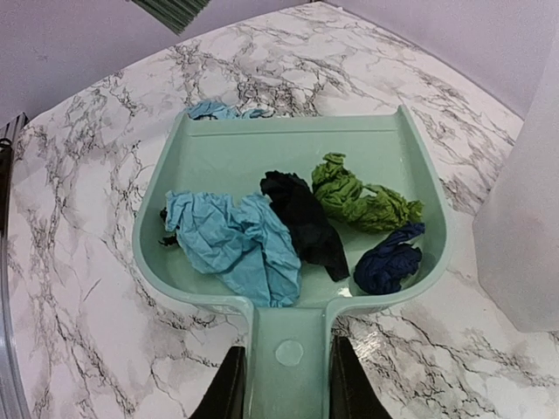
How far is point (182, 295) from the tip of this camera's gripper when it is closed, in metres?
0.04

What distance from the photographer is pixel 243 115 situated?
34.3 centimetres

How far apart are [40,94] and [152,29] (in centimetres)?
27.4

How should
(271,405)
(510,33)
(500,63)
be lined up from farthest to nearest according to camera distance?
(500,63) → (510,33) → (271,405)

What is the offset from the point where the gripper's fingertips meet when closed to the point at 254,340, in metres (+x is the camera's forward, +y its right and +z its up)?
(-0.002, -0.007, 0.008)

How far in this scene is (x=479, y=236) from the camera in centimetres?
23.0

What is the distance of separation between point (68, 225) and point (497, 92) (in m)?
0.64

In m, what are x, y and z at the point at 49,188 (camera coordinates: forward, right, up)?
(0.325, -0.297, 0.025)

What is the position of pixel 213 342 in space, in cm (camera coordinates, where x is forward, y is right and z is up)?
(21.5, -4.6, -10.5)

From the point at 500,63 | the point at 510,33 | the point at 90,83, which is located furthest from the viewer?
the point at 90,83

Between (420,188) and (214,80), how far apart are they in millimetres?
361

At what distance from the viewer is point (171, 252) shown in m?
0.14

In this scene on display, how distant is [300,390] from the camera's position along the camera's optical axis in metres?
0.08

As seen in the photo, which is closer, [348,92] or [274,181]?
[274,181]

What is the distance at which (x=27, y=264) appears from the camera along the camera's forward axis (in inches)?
10.36

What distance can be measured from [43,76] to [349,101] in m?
0.58

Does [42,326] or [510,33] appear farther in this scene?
[510,33]

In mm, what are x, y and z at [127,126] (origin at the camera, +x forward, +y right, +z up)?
(374, -201, 112)

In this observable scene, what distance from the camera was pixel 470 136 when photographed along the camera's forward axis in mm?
315

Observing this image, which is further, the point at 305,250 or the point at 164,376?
the point at 164,376

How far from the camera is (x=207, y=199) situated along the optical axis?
0.12m

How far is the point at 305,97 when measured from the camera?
0.37 metres

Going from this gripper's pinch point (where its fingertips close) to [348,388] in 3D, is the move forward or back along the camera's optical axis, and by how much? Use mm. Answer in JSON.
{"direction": "back", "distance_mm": 27}

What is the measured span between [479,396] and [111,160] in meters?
0.46

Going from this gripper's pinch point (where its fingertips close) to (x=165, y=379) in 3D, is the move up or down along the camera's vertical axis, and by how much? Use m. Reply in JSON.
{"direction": "down", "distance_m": 0.082}

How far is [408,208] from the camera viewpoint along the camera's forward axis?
12.7cm

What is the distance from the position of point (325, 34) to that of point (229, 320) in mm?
488
